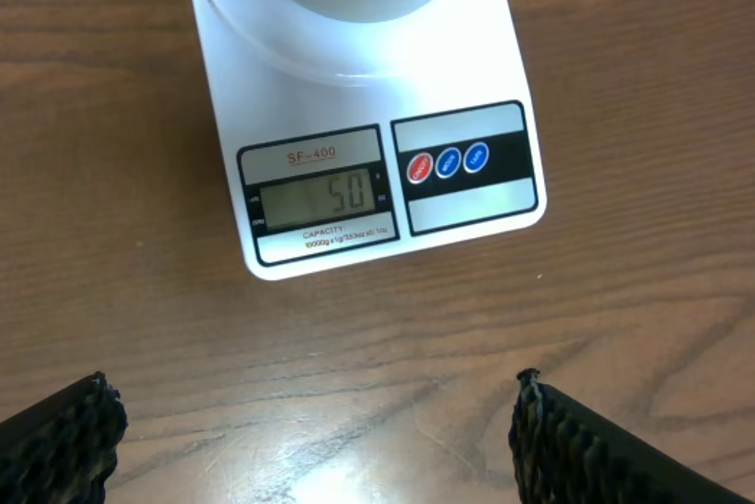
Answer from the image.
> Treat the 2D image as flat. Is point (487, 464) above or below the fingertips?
Below.
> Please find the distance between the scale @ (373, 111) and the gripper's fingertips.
15.8 centimetres.
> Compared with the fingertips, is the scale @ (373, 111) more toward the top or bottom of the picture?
Top.
